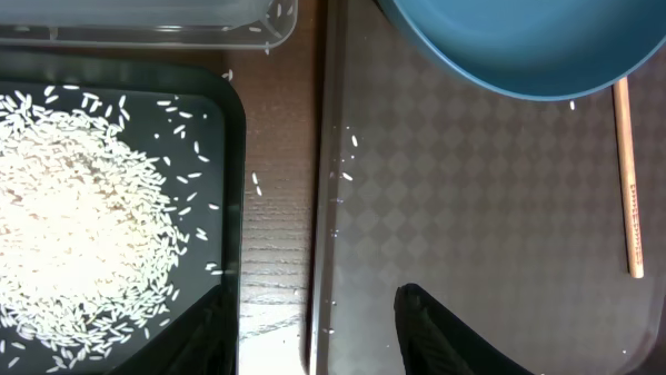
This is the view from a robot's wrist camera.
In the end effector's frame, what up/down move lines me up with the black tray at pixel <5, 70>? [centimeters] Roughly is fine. up by 4
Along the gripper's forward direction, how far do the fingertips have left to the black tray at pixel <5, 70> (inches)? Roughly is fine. 4
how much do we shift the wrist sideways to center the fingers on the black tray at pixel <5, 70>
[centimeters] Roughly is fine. left by 15
